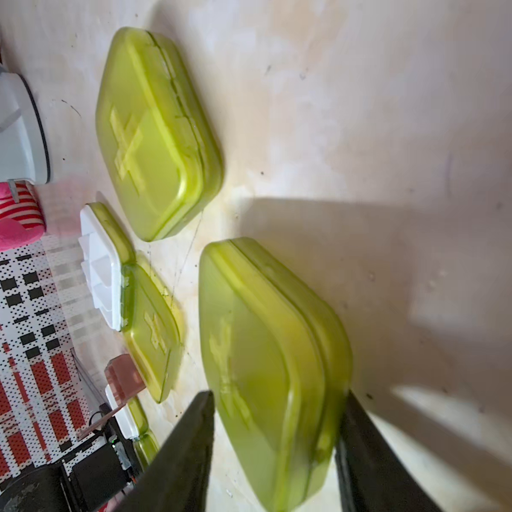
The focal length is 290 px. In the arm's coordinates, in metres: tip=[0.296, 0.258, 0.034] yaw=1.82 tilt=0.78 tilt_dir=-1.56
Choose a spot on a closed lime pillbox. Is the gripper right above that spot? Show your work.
Closed lime pillbox: at (264, 345)
Where the gripper would land: (271, 415)
Offset right in the image ~ 0.002 m
Offset up in the image ~ 0.028 m
Image right, in the arm's axes = (cos(yaw), sin(yaw)) = (cos(1.82), sin(1.82)) = (-0.247, 0.969)
Image up, in the arm's axes = (-sin(yaw), cos(yaw)) = (-0.969, -0.247)
Move = offset right * image right + offset up * image up = 0.002 * (-0.247, 0.969) + 0.028 * (-0.969, -0.247) = (-0.028, -0.005) m
New position = tip + move = (0.296, 0.258) + (-0.028, -0.005) = (0.268, 0.253) m
Distance to move = sqrt((-0.028)**2 + (-0.005)**2) = 0.028 m
Lined up (within 0.02 m)? 0.028 >= 0.02, so no
